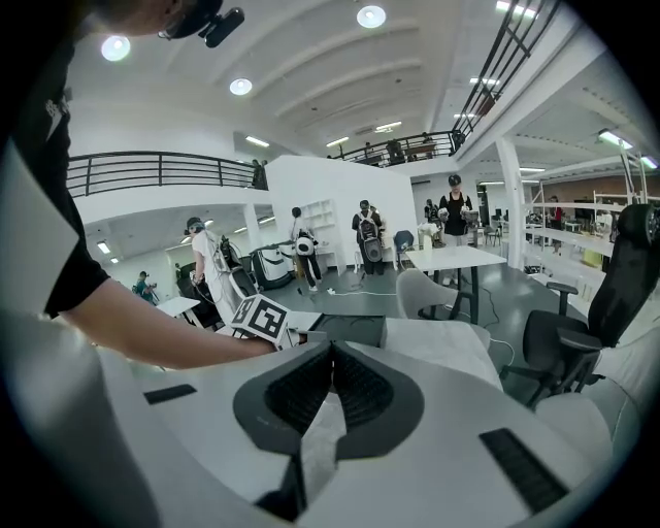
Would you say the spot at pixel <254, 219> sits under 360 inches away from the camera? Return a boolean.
True
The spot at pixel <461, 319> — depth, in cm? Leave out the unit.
135.1
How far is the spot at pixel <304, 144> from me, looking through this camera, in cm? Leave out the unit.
613.1
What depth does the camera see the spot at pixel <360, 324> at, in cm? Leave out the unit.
49.6
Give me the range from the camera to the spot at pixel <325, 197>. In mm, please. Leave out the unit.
3820
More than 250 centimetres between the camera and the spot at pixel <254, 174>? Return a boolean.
True
